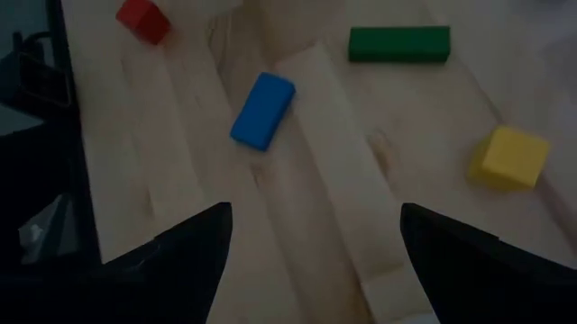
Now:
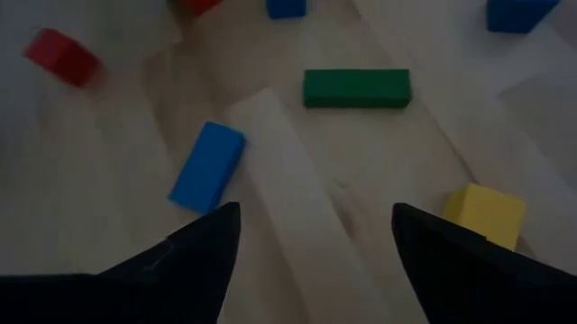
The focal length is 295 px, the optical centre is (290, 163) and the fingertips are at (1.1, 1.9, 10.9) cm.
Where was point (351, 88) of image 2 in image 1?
[394, 44]
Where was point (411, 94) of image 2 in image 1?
[450, 50]
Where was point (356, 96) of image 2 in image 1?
[398, 51]
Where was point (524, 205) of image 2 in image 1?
[547, 146]
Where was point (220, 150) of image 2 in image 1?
[273, 96]
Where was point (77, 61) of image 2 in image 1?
[154, 22]
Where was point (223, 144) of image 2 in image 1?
[275, 92]
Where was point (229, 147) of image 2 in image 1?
[280, 94]
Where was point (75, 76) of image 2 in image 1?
[152, 35]
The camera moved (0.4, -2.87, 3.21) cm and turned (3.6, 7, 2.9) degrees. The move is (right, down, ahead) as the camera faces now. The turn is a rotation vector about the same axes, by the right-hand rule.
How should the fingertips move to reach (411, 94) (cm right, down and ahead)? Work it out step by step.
In image 1: (450, 50)
Lens distortion: small, but the point shifts too little to triangulate reliably
Estimated depth ≈ 20.2 cm
Right of the camera = (x - centre x) × depth / focal length = (411 - 290) × 20.2 / 295 = 8.3 cm
Down from the camera = (y - centre y) × depth / focal length = (94 - 163) × 20.2 / 295 = -4.7 cm
Offset = (right, down, depth) - fingertips = (8.3, -4.7, 20.2) - (1.1, 1.9, 10.9) = (7.2, -6.6, 9.3) cm
Between the fingers? no
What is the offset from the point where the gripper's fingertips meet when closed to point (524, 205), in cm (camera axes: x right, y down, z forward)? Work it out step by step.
In image 1: (547, 146)
Lens distortion: small
Without the rotation = (547, 146) rotated by (-3.6, -7, -2.9) degrees = (488, 154)
Shift in y = 154 - 205 = -51 px
Pixels from centre = 154 - 163 = -9 px
Depth = (focal length × move down - pixels from centre × move ahead) / shift = (295 × (-2.87) - (-9) × 3.21) / (-51) = (-846.65 - (-28.89)) / (-51) = -817.76 / (-51) = 16.0 cm
Right of the camera ≈ 12.9 cm
Down from the camera ≈ 2.3 cm
Offset = (right, down, depth) - fingertips = (12.9, 2.3, 16.0) - (1.1, 1.9, 10.9) = (11.8, 0.4, 5.1) cm
Between the fingers? no
